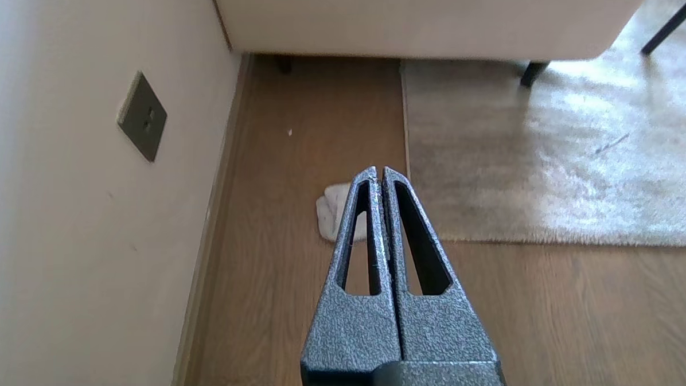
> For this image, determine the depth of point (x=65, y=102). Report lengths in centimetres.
That's 34.6 cm.
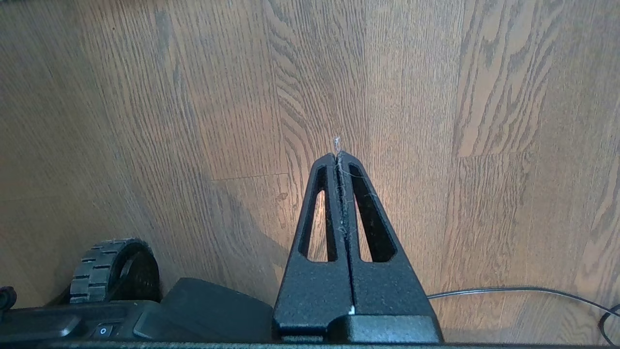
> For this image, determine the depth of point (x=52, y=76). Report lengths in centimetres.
That's 42.5 cm.
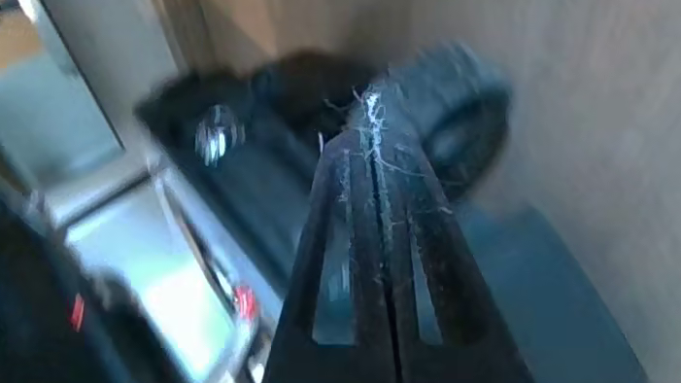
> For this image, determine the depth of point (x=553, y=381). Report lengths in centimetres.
That's 44.5 cm.
